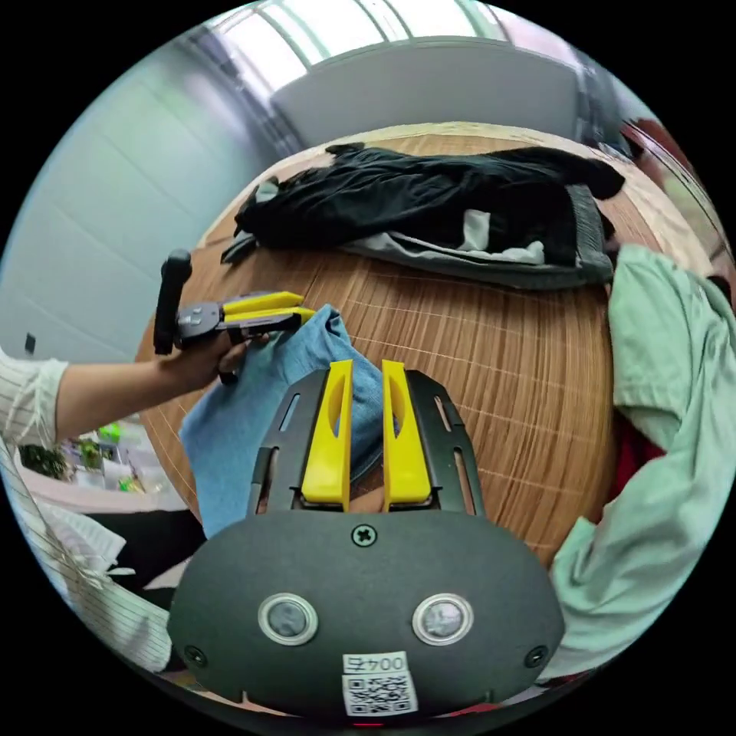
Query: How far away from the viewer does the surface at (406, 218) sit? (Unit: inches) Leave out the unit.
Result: 11.9
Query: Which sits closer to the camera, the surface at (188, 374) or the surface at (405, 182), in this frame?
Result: surface at (188, 374)
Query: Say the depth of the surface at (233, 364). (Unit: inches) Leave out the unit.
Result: 11.4
